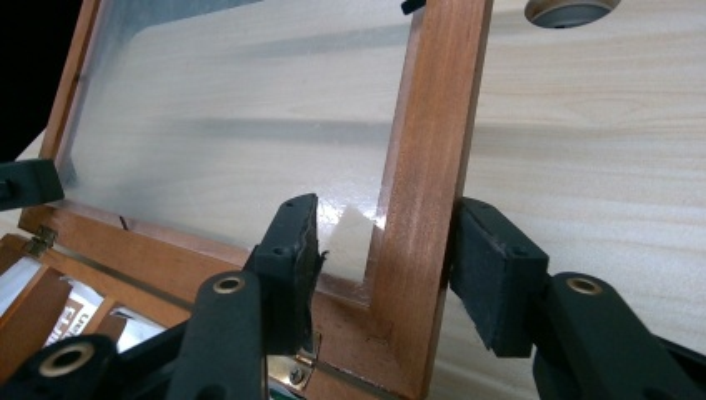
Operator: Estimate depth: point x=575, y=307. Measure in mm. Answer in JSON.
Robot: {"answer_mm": 61}
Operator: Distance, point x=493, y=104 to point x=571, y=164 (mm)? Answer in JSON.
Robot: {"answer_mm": 55}
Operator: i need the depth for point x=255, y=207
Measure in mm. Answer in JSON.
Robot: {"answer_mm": 218}
